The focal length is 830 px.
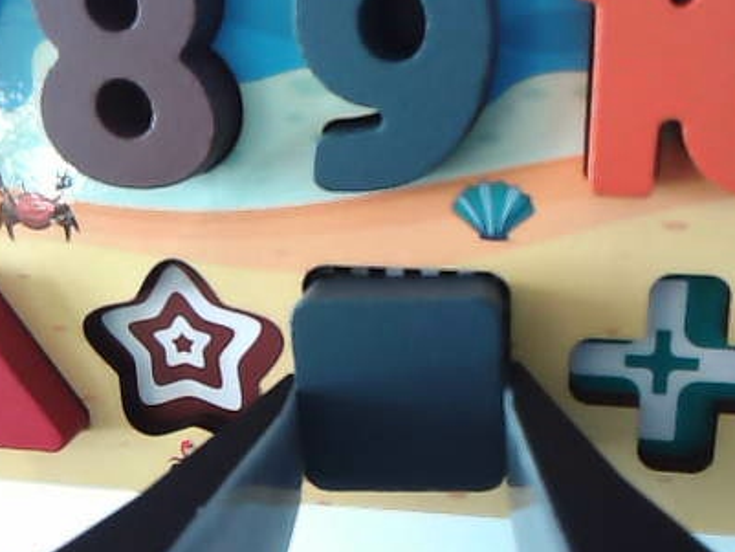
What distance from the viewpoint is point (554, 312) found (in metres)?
0.14

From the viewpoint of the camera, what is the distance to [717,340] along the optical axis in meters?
0.14

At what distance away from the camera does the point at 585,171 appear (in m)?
0.12

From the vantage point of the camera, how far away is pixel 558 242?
133 mm

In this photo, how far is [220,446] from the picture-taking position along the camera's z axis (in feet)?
0.32

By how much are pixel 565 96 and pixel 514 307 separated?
0.04m

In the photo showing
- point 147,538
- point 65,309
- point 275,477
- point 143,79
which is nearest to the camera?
point 147,538

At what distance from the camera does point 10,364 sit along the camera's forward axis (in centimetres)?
15.8

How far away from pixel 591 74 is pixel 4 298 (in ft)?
0.37

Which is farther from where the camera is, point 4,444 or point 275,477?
point 4,444

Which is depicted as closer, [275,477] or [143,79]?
[275,477]

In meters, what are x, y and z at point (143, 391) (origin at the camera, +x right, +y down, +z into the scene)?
(-0.042, 0.022, 0.165)

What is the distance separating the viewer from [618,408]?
14.3 cm

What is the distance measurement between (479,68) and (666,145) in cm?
3.2

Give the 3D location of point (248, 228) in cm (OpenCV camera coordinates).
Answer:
(-2.0, -0.8, 14.5)

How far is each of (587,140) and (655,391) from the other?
49 mm

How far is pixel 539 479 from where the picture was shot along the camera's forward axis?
8.1 centimetres

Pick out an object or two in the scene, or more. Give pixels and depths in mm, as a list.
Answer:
- puzzle board (404, 204): 136 mm
